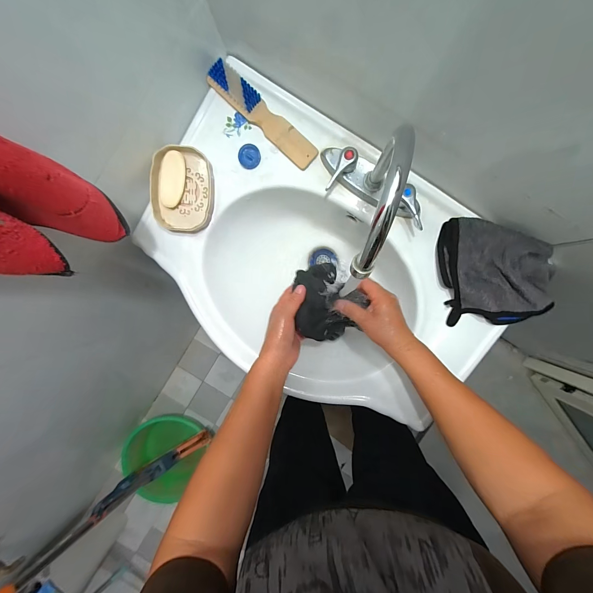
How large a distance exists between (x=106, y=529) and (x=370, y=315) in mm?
1554

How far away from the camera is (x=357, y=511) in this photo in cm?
30.9

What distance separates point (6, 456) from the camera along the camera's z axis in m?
0.757

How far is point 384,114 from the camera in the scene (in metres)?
0.428

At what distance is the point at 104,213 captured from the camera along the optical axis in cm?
32.7

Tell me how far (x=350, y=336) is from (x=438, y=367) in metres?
0.200

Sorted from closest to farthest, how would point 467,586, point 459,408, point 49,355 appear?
point 467,586, point 459,408, point 49,355

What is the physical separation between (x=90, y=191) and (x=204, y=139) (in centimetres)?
23.8

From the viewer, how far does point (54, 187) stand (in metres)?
0.256

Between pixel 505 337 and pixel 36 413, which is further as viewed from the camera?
pixel 505 337

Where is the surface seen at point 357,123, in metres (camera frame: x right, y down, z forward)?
(0.096, -0.273, 0.446)

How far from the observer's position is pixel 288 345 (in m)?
0.412

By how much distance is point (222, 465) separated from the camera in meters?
0.330

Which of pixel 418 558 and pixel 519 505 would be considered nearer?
pixel 418 558

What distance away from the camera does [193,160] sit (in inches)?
18.55

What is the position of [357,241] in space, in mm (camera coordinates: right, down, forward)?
(116, -104, 538)

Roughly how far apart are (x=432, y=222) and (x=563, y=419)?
4.011ft

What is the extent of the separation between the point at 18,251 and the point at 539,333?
133.5 centimetres

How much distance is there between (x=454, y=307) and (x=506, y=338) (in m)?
0.963

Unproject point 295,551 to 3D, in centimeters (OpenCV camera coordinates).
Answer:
(0.0, 22.6, 25.3)

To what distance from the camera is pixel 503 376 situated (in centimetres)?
117.5

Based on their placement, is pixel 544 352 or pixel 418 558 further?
pixel 544 352

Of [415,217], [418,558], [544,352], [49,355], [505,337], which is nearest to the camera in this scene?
[418,558]
